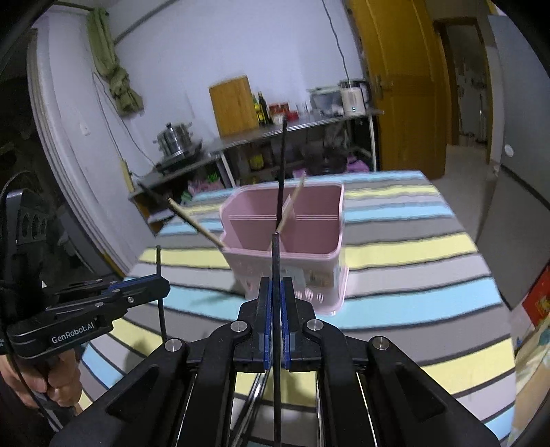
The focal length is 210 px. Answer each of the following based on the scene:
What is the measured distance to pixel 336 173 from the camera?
1.352 m

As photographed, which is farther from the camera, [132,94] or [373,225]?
[132,94]

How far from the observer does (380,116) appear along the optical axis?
1.208 metres

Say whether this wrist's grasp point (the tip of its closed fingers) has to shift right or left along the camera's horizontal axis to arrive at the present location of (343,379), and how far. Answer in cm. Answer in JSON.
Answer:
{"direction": "right", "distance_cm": 2.0}

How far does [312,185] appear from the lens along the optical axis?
253 mm

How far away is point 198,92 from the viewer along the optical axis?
130.3 cm

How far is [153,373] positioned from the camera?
0.051m

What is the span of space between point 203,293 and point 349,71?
6.063 ft

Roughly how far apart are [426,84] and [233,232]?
1.876 metres

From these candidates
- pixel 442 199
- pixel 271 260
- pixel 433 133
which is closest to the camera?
pixel 271 260

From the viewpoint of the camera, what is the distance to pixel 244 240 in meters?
0.279

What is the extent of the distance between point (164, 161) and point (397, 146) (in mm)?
1688

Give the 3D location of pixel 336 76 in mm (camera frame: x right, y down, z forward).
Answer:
(501, -1234, 1313)

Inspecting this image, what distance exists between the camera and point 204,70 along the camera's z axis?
1206 millimetres

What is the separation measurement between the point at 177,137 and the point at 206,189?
423 millimetres

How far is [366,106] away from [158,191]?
1.590 metres

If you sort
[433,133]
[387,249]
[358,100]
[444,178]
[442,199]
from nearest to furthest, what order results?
1. [387,249]
2. [442,199]
3. [358,100]
4. [433,133]
5. [444,178]

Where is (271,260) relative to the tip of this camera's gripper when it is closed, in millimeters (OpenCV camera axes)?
(-4, -5, 92)

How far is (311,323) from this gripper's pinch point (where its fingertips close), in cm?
5.2

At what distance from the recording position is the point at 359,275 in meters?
0.287

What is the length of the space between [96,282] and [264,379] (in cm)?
21.0

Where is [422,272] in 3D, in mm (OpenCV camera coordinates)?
(216, 60, 247)

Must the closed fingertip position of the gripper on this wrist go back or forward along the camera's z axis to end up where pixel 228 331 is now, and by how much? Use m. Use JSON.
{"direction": "back", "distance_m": 0.056}

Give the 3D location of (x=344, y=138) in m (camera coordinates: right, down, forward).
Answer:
(0.565, -0.734, 1.503)

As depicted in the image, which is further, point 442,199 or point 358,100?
point 358,100

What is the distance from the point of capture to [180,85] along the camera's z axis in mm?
1240

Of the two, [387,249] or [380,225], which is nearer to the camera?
[387,249]
